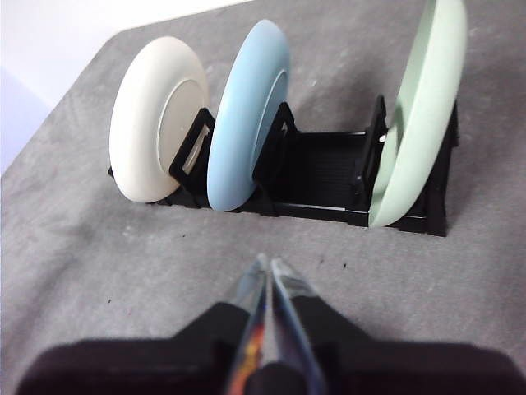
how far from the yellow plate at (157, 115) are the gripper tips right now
29.4 cm.

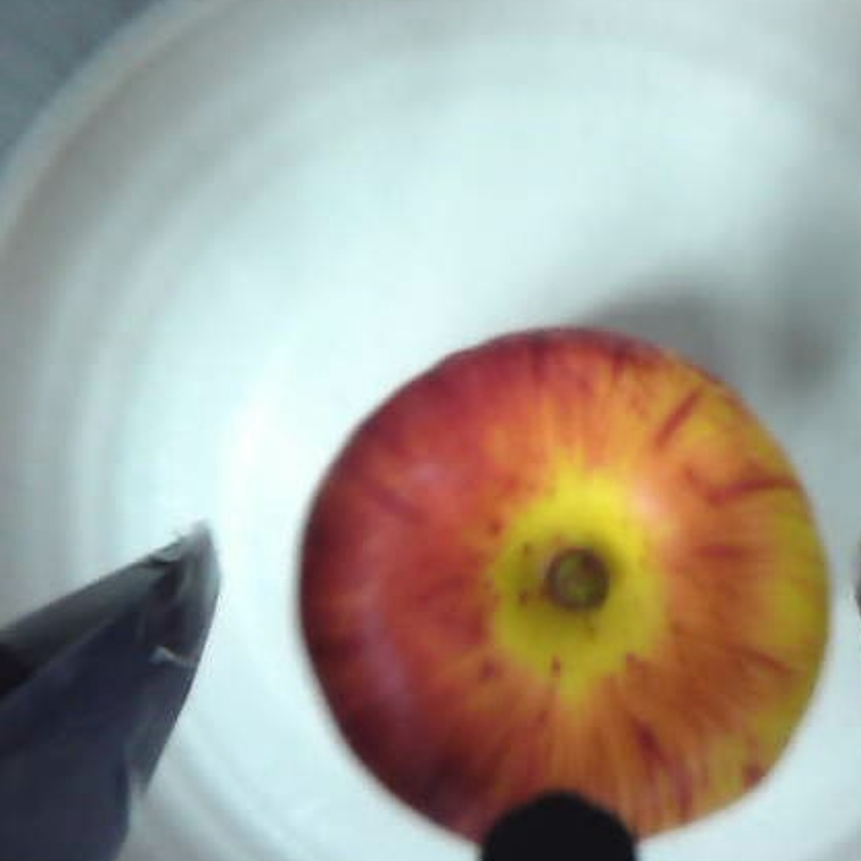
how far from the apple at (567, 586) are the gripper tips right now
3.0 cm.

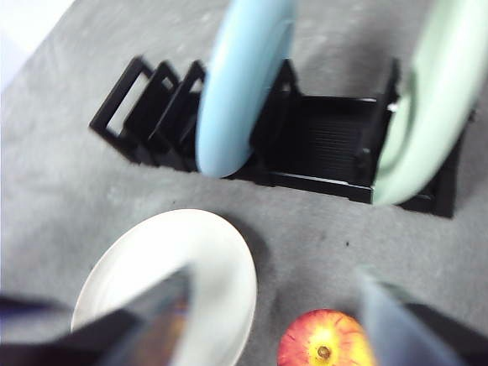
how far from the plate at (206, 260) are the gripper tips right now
26.9 cm.

